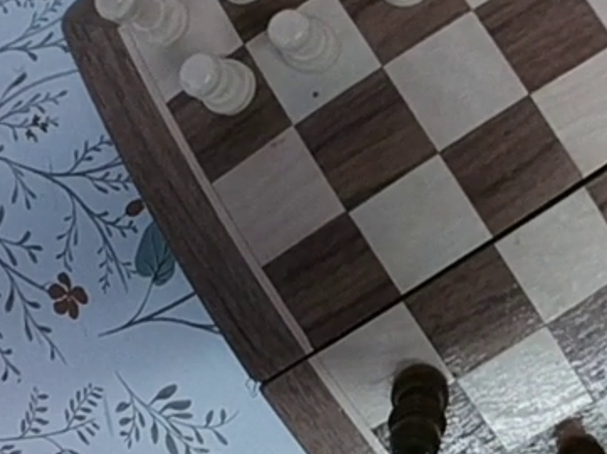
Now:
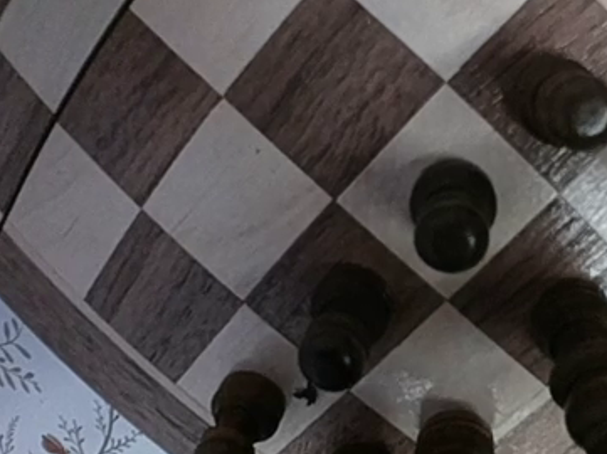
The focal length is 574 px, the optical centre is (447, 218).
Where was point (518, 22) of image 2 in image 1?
out of view
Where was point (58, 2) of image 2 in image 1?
[429, 214]
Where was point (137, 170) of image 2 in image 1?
[463, 354]
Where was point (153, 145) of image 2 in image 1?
[483, 342]
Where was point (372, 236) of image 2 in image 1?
out of view
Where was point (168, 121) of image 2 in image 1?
[501, 330]
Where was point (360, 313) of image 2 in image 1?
out of view
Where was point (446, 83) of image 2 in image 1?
out of view
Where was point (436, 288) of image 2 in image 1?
out of view
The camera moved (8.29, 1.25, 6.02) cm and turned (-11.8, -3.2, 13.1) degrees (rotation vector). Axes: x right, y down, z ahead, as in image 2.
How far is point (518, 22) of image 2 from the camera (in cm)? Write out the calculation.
In image 1: out of view, so can't triangulate
Estimated depth ≈ 9.8 cm
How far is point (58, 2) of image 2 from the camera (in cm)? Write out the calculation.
In image 1: (429, 214)
Lens distortion: too large to triangulate
Estimated depth ≈ 9.7 cm
